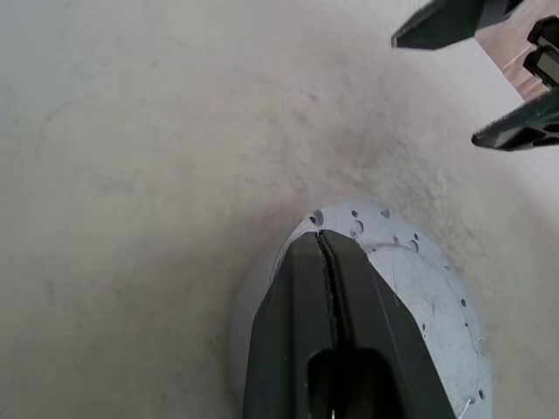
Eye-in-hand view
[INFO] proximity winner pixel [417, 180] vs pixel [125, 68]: pixel [125, 68]
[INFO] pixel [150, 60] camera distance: 13.1cm
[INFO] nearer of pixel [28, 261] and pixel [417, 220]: pixel [28, 261]
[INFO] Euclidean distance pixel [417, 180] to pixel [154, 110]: 15.2cm
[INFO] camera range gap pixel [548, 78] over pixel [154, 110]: 3.9cm
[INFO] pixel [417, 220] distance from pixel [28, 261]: 17.0cm
